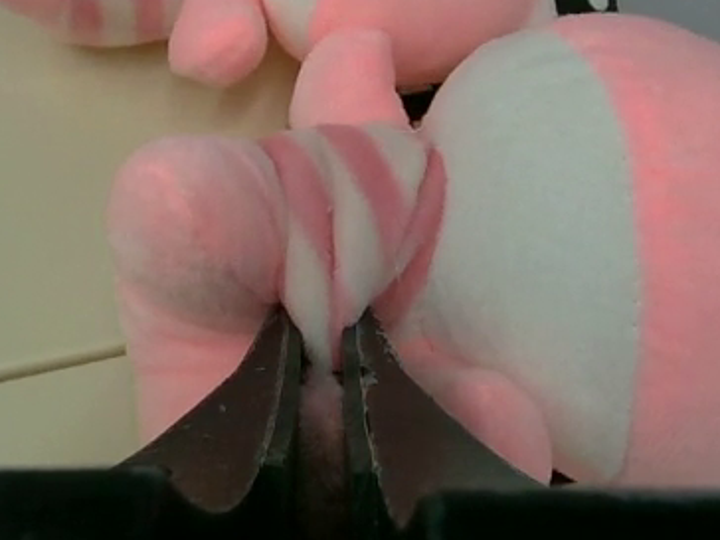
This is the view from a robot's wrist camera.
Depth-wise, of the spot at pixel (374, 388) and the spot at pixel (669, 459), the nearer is the spot at pixel (374, 388).
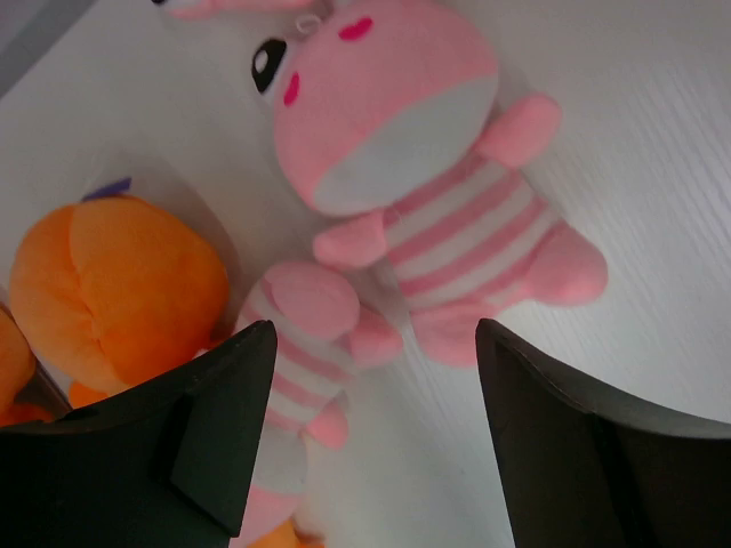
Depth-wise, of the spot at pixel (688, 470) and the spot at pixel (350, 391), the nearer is the spot at pixel (688, 470).
